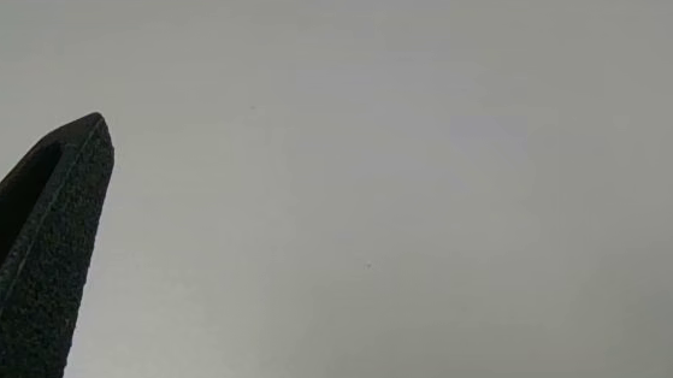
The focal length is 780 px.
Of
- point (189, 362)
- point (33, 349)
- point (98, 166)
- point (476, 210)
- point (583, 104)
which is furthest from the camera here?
point (583, 104)

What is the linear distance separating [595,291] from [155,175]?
16.4cm

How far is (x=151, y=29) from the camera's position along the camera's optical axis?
36.0cm

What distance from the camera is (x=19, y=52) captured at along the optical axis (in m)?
0.353

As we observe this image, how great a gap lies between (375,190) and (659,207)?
10.2 cm

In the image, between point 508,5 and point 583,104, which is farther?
point 508,5

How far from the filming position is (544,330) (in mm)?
242

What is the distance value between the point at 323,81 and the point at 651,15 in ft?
0.513

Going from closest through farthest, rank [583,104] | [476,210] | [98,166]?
1. [98,166]
2. [476,210]
3. [583,104]

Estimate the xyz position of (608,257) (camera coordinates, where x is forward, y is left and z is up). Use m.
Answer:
(0.259, -0.092, -0.023)

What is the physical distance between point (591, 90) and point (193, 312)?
0.183m

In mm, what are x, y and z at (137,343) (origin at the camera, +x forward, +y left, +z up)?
(248, 62, -48)

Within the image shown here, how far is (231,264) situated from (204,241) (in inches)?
0.58

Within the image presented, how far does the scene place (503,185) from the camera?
0.284 meters

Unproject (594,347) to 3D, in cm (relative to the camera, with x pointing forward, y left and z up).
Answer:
(23.7, -7.9, -4.9)

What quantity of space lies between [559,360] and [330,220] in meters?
0.091

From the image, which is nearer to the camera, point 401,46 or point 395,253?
point 395,253

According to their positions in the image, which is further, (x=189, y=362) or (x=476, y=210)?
(x=476, y=210)

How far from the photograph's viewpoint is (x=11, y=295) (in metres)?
0.088

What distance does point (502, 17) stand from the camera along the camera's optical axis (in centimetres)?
35.4

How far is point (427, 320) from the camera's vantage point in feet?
0.810

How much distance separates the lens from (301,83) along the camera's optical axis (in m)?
0.328

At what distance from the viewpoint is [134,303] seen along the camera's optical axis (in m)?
0.258
